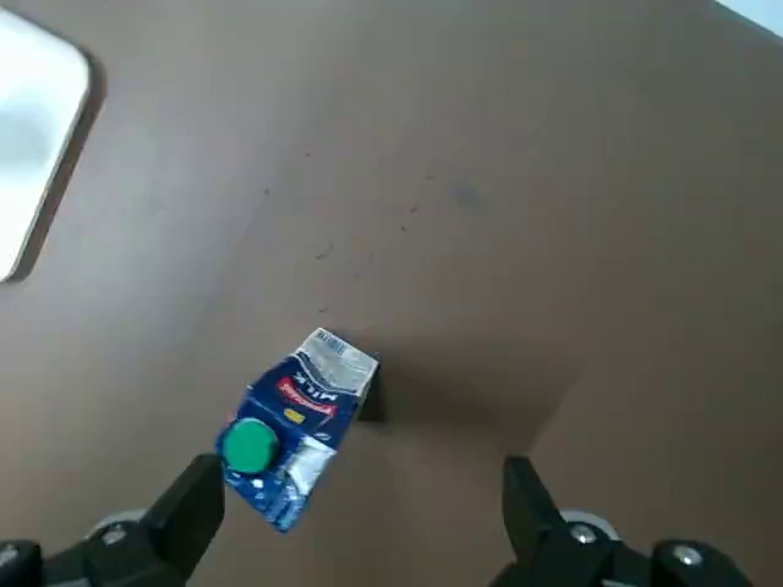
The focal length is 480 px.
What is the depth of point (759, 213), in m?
0.441
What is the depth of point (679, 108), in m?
0.439
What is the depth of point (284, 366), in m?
0.360
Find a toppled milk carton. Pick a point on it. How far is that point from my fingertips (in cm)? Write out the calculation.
Where the fingertips would meet: at (367, 461), depth ≈ 15.6 cm
Toppled milk carton: at (284, 434), depth ≈ 29.8 cm
Forward = object depth - fingertip depth = 29.8 - 15.6 = 14.2 cm
Right of the fingertips ≈ -6.0 cm
Down from the fingertips ≈ 3.3 cm
Distance = sqrt(forward^2 + right^2 + down^2) = sqrt(14.2^2 + (-6.0)^2 + 3.3^2) = 15.8 cm
